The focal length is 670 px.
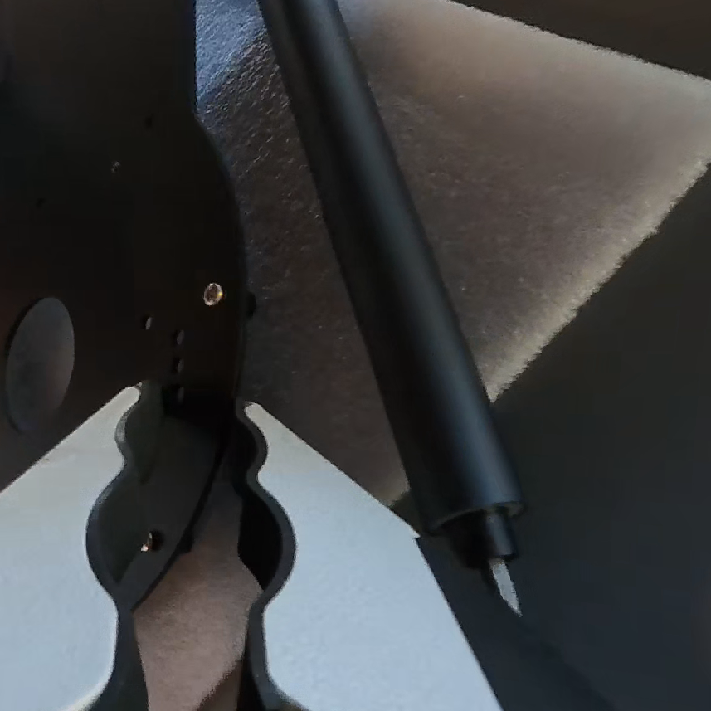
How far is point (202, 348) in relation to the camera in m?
0.145

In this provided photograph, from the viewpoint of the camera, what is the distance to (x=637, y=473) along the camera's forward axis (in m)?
0.115

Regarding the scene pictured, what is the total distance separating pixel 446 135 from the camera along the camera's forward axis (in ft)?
0.505

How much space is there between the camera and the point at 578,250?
0.132m

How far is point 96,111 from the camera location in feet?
0.622

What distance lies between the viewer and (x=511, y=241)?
139 mm

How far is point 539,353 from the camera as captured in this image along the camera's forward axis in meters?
0.129
